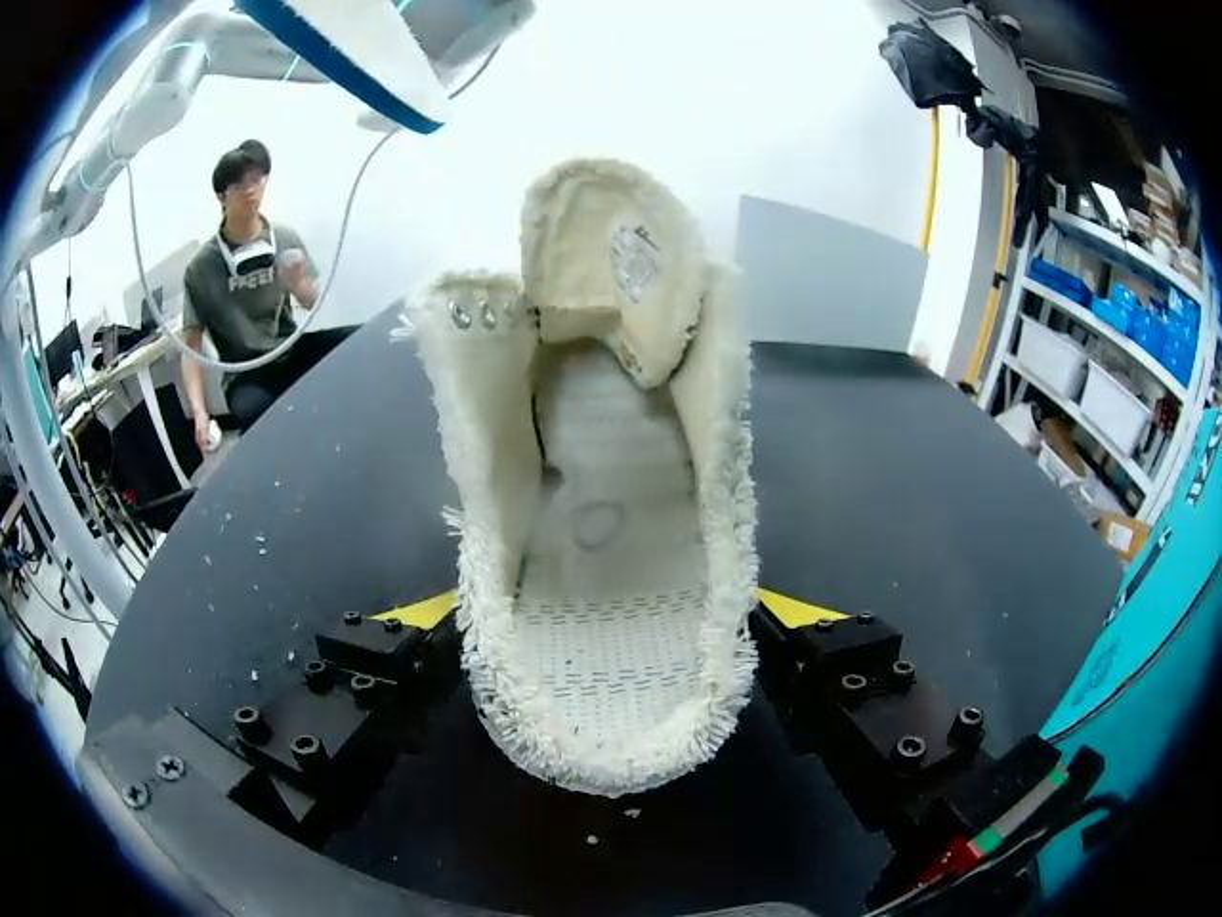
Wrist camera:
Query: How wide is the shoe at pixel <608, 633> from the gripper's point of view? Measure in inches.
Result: 3.1 in
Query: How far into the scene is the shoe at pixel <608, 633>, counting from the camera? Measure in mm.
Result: 109 mm
